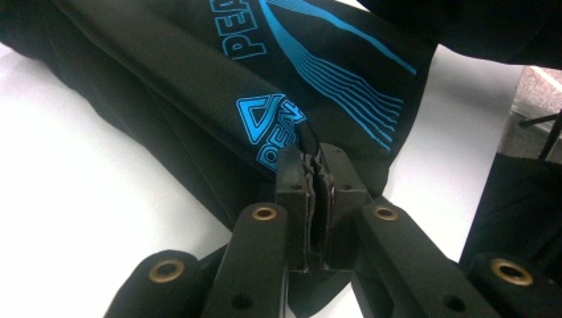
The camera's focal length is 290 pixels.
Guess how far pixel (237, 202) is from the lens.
Roughly 17.9 centimetres.
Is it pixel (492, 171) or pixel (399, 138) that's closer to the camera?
Pixel (399, 138) is closest.
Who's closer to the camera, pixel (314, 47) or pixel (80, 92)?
Going with pixel (80, 92).
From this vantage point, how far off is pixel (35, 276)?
Somewhere near 17.3 centimetres.
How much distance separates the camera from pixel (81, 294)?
Depth: 16.9 centimetres.
